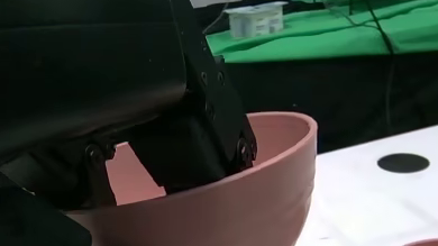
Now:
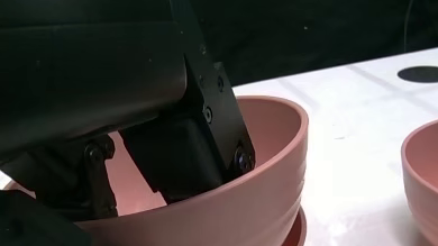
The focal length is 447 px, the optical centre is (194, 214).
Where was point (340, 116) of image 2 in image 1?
[326, 210]
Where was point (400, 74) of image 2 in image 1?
[379, 163]
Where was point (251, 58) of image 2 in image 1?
hidden
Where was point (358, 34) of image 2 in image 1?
[344, 107]
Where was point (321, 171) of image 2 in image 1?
out of view
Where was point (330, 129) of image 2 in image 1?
[316, 226]
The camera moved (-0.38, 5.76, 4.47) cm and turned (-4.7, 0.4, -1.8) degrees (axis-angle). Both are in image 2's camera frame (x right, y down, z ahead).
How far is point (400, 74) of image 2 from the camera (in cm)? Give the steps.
In image 1: (379, 163)
Lens distortion: small
With the camera's turn undone = (379, 163) rotated by (4.7, -0.4, 1.8) degrees = (380, 132)
Shift in y = 132 - 74 = 58 px
Pixels from centre = 132 - 214 = -82 px
Depth = (focal length * move down - pixels from centre * move ahead) / shift = (447 * 5.76 - (-82) * 4.47) / 58 = (2574.72 - (-366.54)) / 58 = 2941.26 / 58 = 50.7 cm
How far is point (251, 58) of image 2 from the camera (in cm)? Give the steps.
In image 1: hidden, so can't triangulate
Depth: about 79.1 cm
